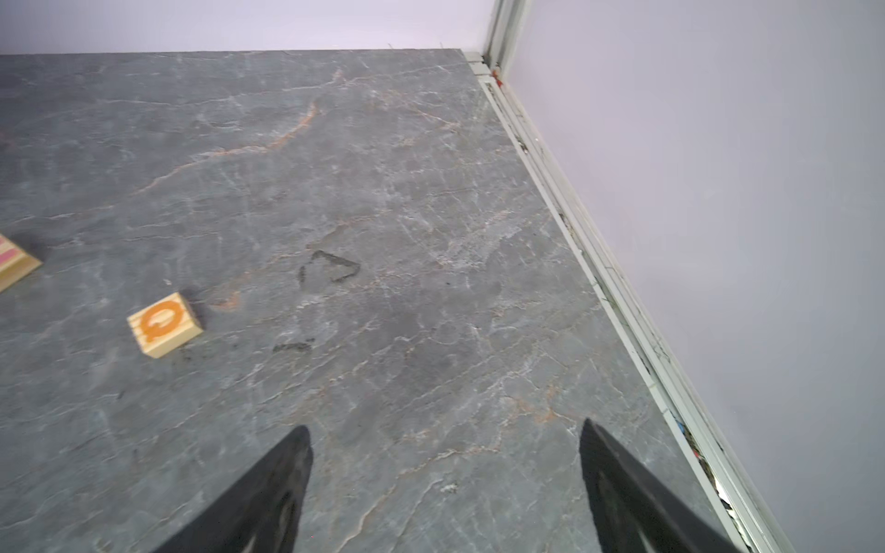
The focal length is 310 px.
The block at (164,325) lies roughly 0.221 m from the fingertips.
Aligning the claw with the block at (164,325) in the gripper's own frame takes 0.190 m to the left and 0.036 m down.
